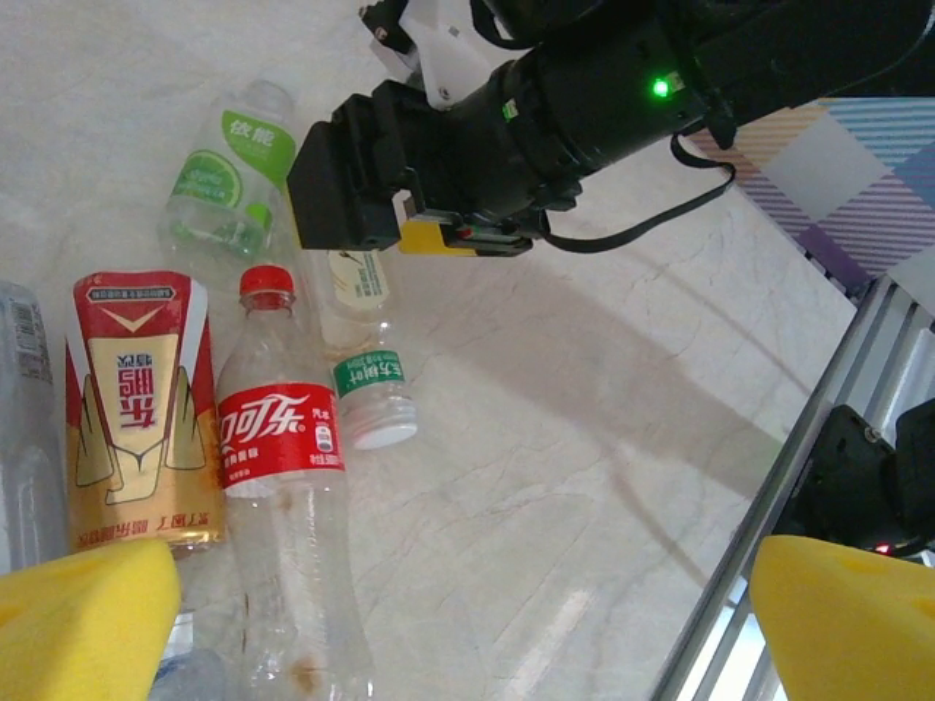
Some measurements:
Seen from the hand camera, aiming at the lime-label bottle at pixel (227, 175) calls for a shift up.
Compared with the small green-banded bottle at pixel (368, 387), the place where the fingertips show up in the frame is lower.
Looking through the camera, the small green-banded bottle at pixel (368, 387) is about 0.321 m away.
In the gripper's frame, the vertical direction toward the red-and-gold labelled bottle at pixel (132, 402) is down.
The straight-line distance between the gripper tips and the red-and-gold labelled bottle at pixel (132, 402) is 0.224 m.
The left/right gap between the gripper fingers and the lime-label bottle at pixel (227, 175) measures 0.135 m left.
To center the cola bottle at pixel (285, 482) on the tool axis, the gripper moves 0.083 m left and 0.103 m down.
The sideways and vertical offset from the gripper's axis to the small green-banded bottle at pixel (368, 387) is 0.051 m left and 0.086 m down.
